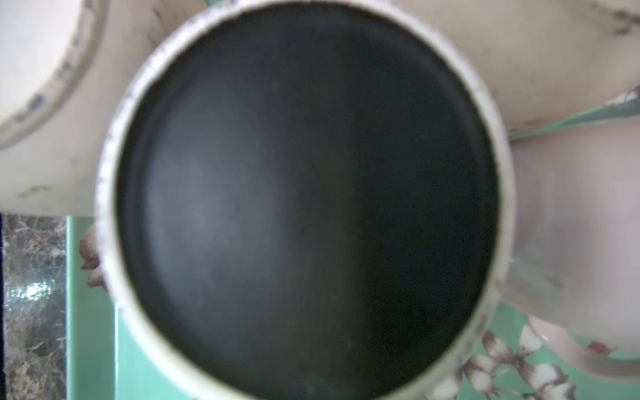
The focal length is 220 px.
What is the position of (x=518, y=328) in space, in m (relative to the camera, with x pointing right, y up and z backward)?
(0.129, -0.078, -0.145)

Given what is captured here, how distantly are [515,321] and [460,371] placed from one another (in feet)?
0.155

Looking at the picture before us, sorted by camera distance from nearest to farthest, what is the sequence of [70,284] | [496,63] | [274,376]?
[274,376] → [496,63] → [70,284]

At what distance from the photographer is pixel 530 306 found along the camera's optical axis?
87 mm

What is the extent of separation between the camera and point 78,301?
0.394ft

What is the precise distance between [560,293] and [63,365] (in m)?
0.251

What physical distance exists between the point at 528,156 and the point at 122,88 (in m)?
0.125

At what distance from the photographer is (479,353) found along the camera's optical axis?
0.143 metres

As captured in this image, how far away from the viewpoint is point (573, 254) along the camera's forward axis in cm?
6.7

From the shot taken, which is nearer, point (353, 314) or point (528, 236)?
point (353, 314)

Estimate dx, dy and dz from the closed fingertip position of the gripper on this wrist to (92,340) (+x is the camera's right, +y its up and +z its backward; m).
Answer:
(-0.127, -0.024, -0.030)

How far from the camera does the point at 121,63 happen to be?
4.7 cm

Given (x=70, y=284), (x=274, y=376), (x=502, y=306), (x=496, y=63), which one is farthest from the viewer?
(x=502, y=306)

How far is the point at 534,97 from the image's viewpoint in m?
0.066

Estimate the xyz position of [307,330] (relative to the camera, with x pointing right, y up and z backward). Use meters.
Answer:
(-0.002, -0.022, -0.041)

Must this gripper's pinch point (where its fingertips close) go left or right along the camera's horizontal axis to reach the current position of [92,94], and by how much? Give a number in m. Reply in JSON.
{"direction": "left", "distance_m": 0.047}

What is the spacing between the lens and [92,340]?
0.409ft

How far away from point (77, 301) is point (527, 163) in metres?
0.219

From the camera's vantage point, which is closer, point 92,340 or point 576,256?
point 576,256

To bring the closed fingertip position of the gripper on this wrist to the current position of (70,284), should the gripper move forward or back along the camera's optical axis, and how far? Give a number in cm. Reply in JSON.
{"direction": "forward", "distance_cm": 2.2}

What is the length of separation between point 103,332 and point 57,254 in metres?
0.054

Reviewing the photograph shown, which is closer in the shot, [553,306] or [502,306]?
[553,306]

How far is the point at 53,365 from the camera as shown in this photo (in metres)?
0.135

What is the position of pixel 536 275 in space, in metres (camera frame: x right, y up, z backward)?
(0.076, -0.025, -0.078)

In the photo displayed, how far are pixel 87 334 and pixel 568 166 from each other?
22.6cm

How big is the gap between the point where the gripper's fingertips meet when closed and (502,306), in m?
0.128

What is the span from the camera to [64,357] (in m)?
0.136
